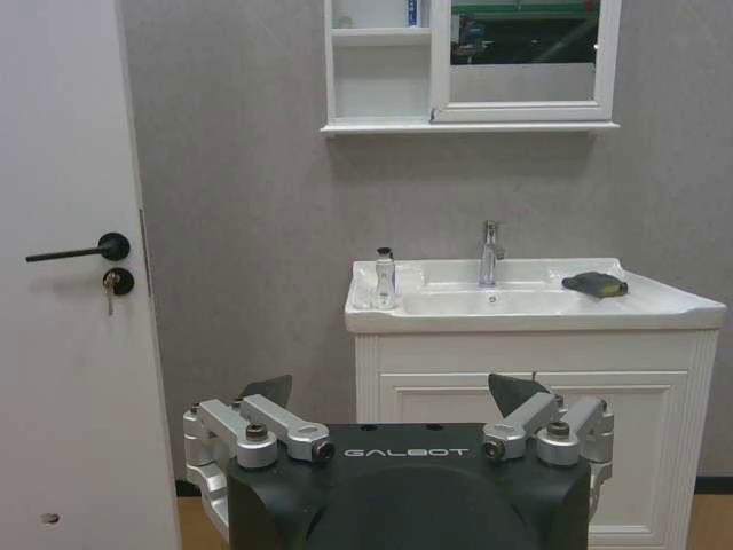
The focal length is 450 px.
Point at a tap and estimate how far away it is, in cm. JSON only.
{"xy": [493, 252], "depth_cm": 120.5}
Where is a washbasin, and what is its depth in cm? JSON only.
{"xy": [441, 298], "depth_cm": 118.4}
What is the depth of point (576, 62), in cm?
111.7
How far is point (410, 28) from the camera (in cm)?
109.5
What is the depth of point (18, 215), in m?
0.750
